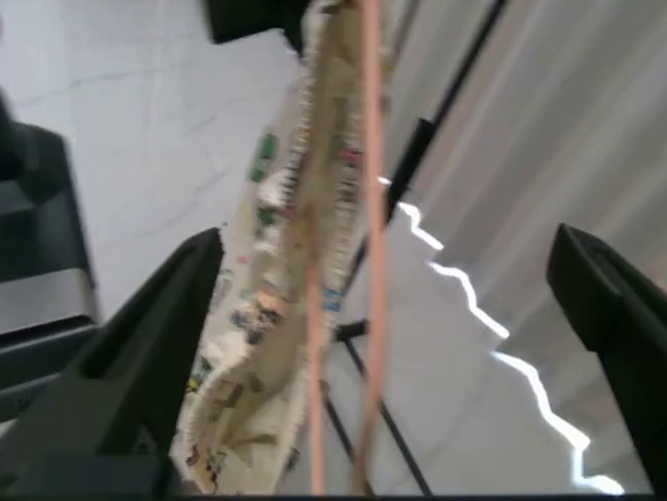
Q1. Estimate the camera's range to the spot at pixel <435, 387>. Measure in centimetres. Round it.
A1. Roughly 133 cm.

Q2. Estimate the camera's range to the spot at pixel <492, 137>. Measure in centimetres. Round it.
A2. Roughly 140 cm.

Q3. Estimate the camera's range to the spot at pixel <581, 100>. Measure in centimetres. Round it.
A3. Roughly 114 cm.

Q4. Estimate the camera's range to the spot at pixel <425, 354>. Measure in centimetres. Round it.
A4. Roughly 141 cm.

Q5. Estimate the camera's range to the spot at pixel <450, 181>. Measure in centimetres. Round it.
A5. Roughly 158 cm.

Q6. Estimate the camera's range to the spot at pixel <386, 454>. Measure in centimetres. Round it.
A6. Roughly 115 cm.

